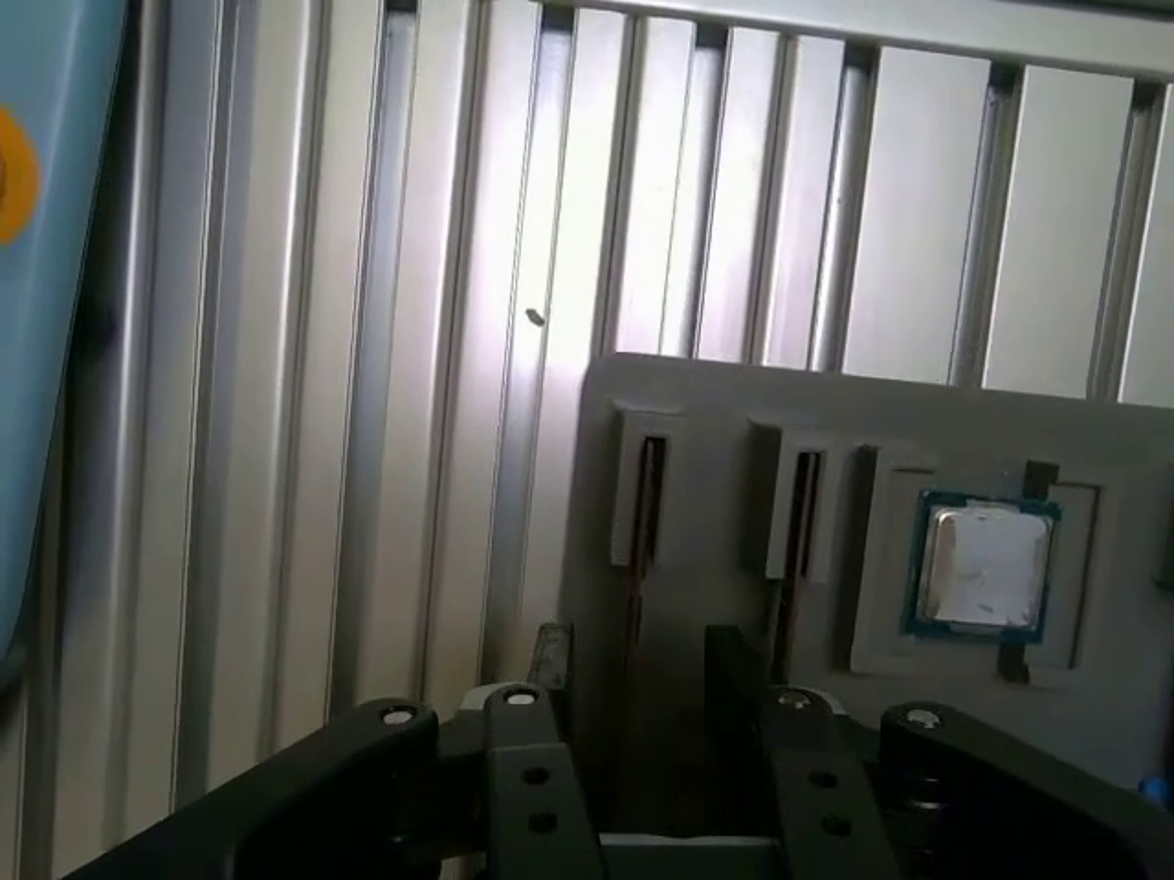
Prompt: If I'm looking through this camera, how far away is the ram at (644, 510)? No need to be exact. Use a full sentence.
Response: Relative to the camera, the ram at (644, 510) sits at a depth of 17 centimetres.

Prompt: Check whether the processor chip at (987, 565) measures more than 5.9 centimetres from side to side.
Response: No.

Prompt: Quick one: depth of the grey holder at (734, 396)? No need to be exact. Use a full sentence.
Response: Measured from the camera, the grey holder at (734, 396) is 18 centimetres away.

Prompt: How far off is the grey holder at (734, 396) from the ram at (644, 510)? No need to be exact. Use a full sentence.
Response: The real-world distance between the ram at (644, 510) and the grey holder at (734, 396) is approximately 4 centimetres.

